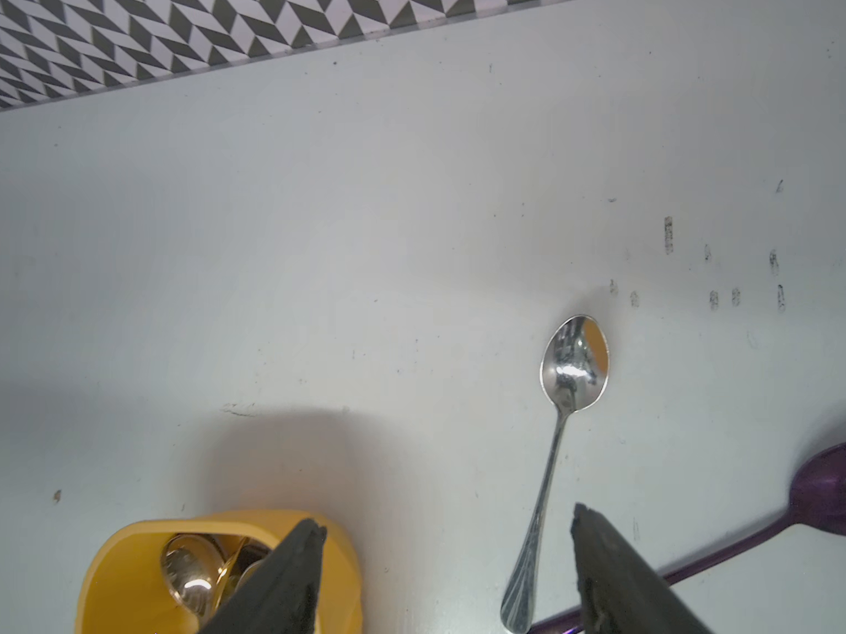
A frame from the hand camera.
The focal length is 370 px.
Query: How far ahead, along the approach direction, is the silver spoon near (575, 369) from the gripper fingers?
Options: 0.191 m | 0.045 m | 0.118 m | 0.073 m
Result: 0.118 m
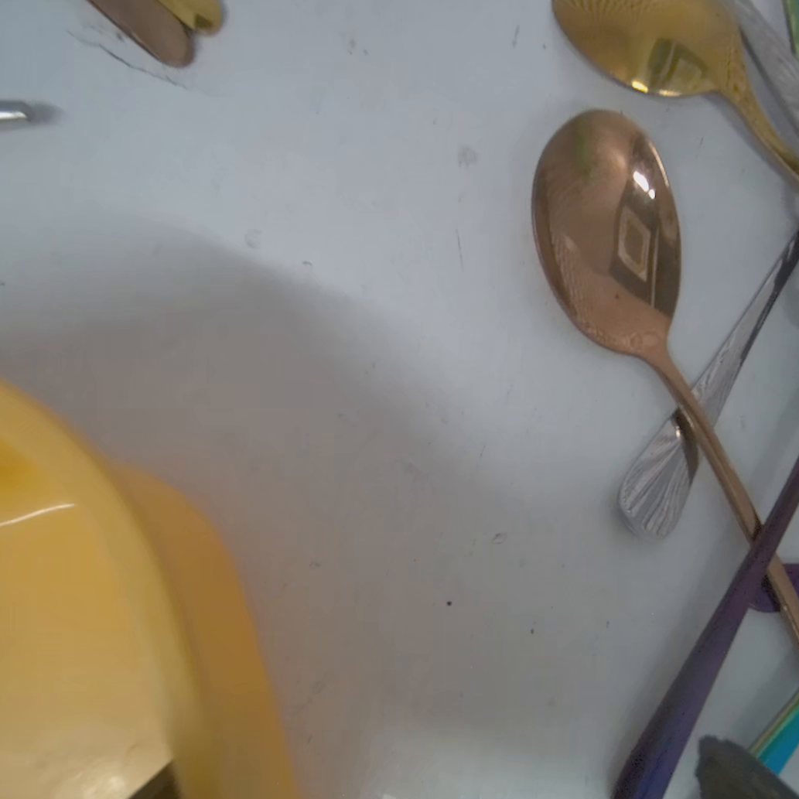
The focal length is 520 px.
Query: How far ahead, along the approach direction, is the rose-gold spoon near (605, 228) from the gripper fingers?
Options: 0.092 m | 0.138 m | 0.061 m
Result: 0.092 m
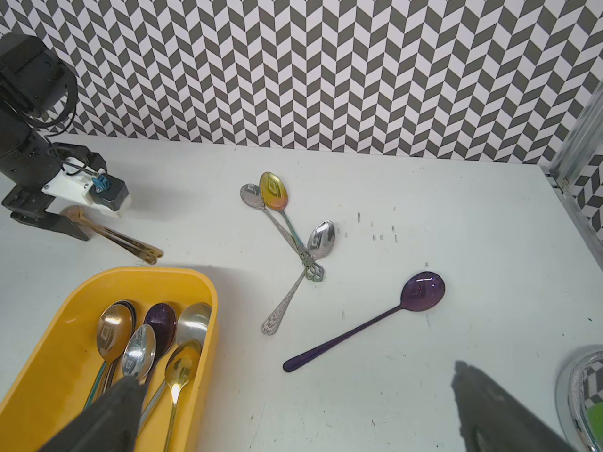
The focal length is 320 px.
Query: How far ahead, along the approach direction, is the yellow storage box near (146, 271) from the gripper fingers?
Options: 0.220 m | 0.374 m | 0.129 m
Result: 0.220 m
